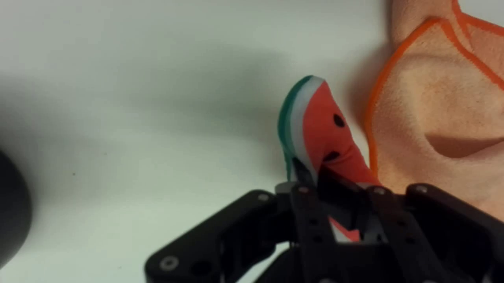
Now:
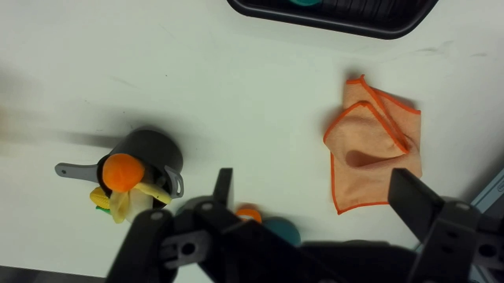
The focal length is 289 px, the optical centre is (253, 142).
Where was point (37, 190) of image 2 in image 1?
out of view
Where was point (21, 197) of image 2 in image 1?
out of view
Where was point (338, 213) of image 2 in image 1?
out of view
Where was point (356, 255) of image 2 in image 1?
on the gripper
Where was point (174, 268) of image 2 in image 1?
on the gripper
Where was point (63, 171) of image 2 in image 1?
out of view
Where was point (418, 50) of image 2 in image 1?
out of view
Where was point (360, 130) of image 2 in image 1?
[440, 80]
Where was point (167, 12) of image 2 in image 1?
out of view
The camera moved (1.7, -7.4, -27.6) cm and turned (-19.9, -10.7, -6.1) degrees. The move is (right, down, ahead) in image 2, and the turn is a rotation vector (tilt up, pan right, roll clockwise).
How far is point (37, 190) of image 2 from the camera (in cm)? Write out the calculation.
Match in image 1: out of view, so can't triangulate
Depth by eye ≈ 56.9 cm
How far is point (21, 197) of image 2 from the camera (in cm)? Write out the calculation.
Match in image 1: out of view, so can't triangulate
Depth by eye ≈ 58.2 cm
